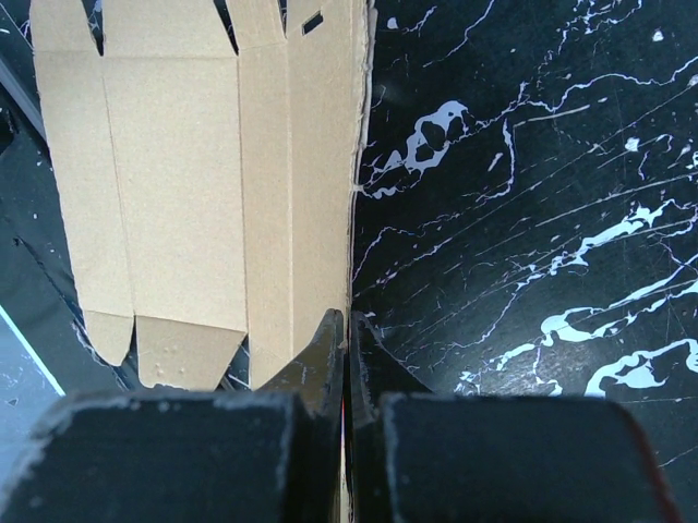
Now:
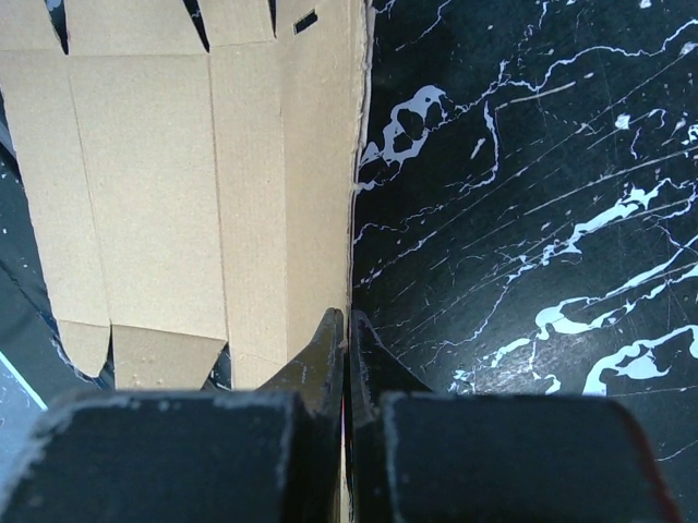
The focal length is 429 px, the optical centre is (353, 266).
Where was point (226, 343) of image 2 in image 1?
[246, 335]
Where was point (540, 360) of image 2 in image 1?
[543, 365]
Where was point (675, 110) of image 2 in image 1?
[681, 136]
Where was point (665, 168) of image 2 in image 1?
[670, 189]
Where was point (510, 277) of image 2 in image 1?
[519, 284]
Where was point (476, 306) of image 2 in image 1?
[485, 311]
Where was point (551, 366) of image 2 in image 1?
[553, 372]
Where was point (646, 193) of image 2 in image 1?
[651, 212]
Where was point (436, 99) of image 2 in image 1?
[459, 114]
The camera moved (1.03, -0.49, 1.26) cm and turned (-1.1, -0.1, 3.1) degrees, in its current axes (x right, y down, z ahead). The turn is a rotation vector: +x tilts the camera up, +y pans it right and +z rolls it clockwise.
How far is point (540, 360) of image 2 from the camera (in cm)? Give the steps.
In image 1: (543, 365)
Lens distortion: small
With the camera's turn undone = (543, 365) rotated by (1.1, 0.1, -3.1) degrees = (548, 346)
Parallax in y = 346 - 360 = -14 px
Pixels from centre = 346 - 266 = 80 px
Depth = (focal length * move down - pixels from centre * move ahead) / parallax = (429 * (-0.49) - 80 * 1.26) / (-14) = (-210.21 - 100.8) / (-14) = -311.01 / (-14) = 22.2 cm
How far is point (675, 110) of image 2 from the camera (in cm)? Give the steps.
In image 1: (681, 136)
Lens distortion: small
With the camera's turn undone = (681, 136) rotated by (1.1, 0.1, -3.1) degrees = (677, 109)
Parallax in x = 677 - 675 = 2 px, too small to triangulate
Estimated depth ~ 18.8 cm
